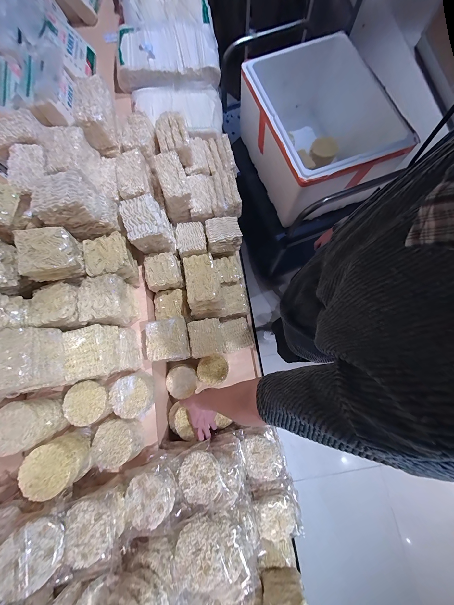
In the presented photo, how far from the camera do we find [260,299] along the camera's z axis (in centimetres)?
162.3

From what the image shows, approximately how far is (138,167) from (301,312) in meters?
0.686

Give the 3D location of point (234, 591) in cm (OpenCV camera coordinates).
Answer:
(1.7, 61.6, 46.2)

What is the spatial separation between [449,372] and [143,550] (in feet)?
2.515

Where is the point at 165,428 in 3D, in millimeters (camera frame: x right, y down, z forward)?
(-206, 426, 733)

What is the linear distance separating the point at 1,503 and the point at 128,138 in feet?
3.623

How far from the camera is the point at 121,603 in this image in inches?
17.45

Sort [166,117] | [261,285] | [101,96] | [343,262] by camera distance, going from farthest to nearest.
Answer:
[261,285] → [166,117] → [101,96] → [343,262]

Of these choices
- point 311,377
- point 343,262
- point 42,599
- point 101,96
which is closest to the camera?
point 311,377

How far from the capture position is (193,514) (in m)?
0.520

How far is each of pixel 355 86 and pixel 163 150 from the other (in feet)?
2.688

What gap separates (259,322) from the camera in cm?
159.8

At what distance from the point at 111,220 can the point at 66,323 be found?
0.315 metres

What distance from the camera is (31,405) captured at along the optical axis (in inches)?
21.31

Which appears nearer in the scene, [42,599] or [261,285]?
[42,599]

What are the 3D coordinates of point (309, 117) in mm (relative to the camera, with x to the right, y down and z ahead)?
(433, -969, 1138)

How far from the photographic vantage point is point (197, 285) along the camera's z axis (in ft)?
2.378

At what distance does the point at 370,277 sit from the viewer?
0.245 metres

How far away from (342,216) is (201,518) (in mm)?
1183

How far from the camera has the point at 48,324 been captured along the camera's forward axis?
56.6 centimetres

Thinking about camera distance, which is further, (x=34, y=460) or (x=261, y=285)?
(x=261, y=285)

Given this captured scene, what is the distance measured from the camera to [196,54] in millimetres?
893

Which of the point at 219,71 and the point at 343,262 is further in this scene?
the point at 219,71
